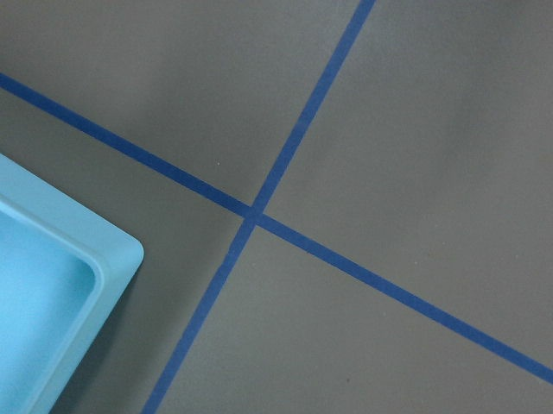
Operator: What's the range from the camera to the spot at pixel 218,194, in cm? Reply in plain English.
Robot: Looking through the camera, the spot at pixel 218,194 is about 31.0 centimetres away.
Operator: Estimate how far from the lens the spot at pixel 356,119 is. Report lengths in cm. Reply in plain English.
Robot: From where the picture was taken, the spot at pixel 356,119 is about 31.0 centimetres away.
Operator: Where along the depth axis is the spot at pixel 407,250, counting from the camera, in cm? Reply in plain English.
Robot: The z-distance from the camera to the spot at pixel 407,250 is 31.3 centimetres.
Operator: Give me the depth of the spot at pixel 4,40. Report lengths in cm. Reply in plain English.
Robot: The spot at pixel 4,40 lies at roughly 30.6 centimetres from the camera.
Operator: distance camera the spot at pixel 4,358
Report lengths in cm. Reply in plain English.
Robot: The spot at pixel 4,358 sits 30.7 centimetres from the camera.
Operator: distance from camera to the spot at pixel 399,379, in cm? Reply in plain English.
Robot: The spot at pixel 399,379 sits 31.5 centimetres from the camera.
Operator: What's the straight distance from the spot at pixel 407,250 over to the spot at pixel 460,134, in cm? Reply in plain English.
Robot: In the real scene, the spot at pixel 407,250 and the spot at pixel 460,134 are separated by 10.0 centimetres, point to point.
